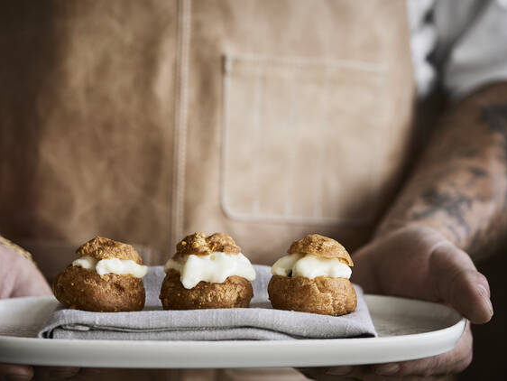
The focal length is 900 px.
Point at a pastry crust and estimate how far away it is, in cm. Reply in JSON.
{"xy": [205, 293], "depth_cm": 59.3}
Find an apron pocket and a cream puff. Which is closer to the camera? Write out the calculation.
Apron pocket: at (301, 139), depth ≈ 86.3 cm
Cream puff: at (207, 274), depth ≈ 59.7 cm
Depths: 59.7 < 86.3
Answer: cream puff
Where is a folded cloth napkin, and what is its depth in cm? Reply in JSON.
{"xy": [209, 320], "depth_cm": 54.0}
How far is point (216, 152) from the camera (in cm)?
84.0
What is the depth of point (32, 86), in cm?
84.4
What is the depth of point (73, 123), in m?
0.838
